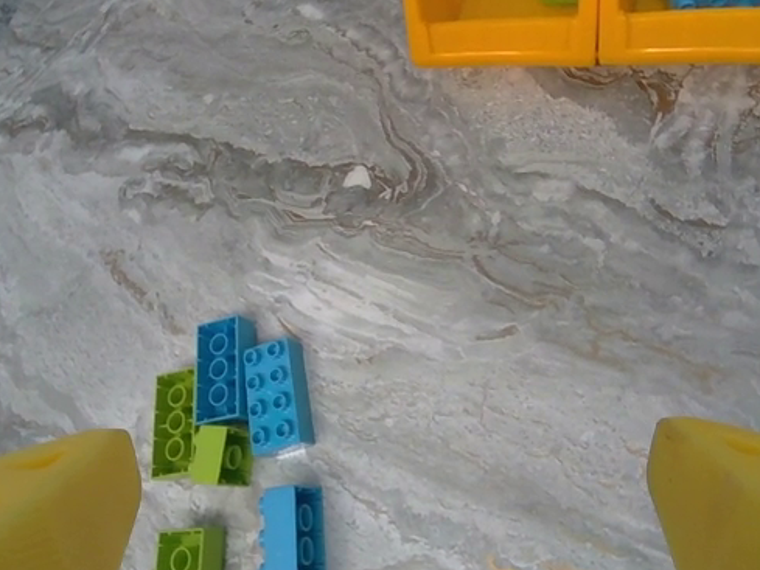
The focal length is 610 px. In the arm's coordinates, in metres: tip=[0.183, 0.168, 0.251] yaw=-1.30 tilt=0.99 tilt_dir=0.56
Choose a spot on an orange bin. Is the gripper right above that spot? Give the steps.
Orange bin: at (533, 36)
Going straight down, the gripper lands at: (591, 511)
Error right in the picture ≈ 0.016 m (measured parallel to the ground, though from here the point appears left of the landing spot)
Error up in the picture ≈ 0.256 m
Picture right, in the arm's axes = (cos(yaw), sin(yaw)) = (cos(-1.30), sin(-1.30)) = (0.267, -0.964)
Picture up, in the arm's axes = (-sin(yaw), cos(yaw)) = (0.964, 0.267)
Move = error right × picture right + error up × picture up = 0.016 × (0.267, -0.964) + 0.256 × (0.964, 0.267) = (0.251, 0.053) m
Goal = tip + move = (0.183, 0.168) + (0.251, 0.053) = (0.434, 0.221) m
Length of the move = √(0.251² + 0.053²) = 0.257 m
Lined up (within 0.02 m)? 0.257 ≥ 0.02, so no
